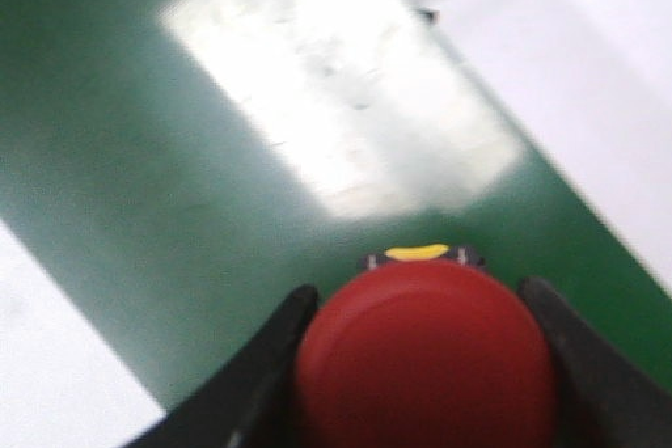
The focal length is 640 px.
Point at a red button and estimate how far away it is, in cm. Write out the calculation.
Position in the image: (426, 379)
Edges: (295, 373), (553, 373)
Size in the image = 553 - 295 = 258 px
Actual size: about 3.6 cm
Depth = focal length * actual size / size in the image = 640 * 3.6 / 258 = 8.9 cm
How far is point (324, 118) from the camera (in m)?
0.220
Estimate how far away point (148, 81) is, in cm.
22.3
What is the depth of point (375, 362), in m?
0.088
